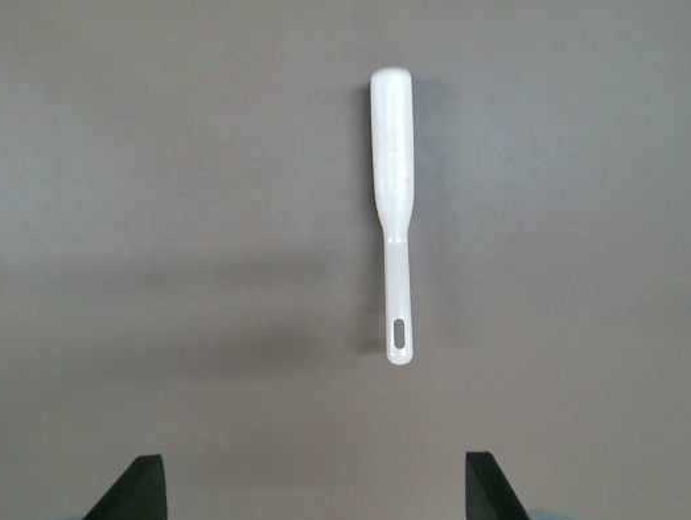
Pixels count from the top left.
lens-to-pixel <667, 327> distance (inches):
21.2
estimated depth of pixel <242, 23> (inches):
20.4
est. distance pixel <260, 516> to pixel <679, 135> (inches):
24.1
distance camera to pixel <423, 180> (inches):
20.9
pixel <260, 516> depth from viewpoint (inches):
22.9
